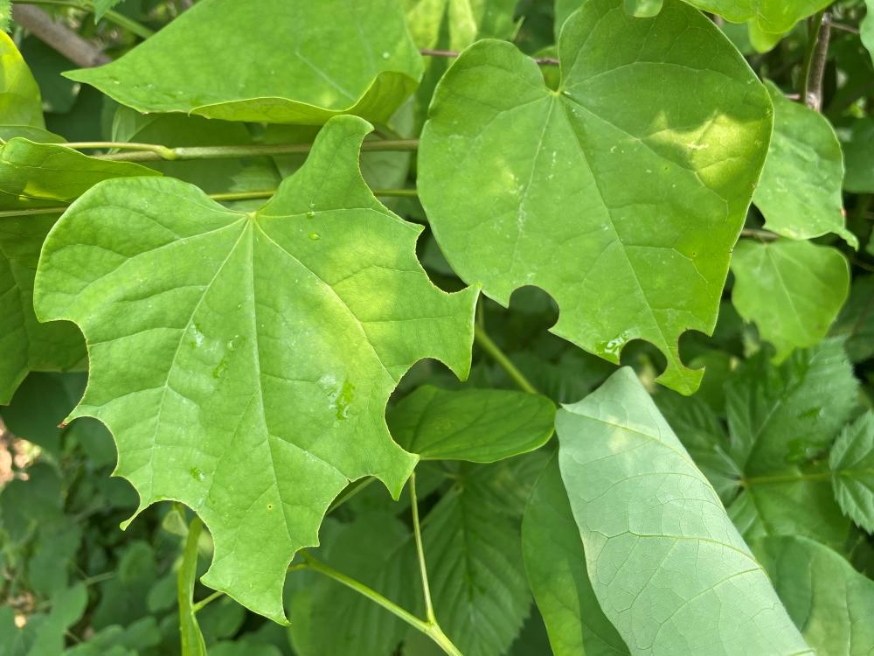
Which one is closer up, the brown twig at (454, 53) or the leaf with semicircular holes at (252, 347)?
the leaf with semicircular holes
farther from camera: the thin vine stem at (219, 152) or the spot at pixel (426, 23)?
the spot at pixel (426, 23)
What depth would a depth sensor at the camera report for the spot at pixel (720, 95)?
about 201 mm
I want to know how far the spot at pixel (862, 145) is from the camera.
about 274 mm
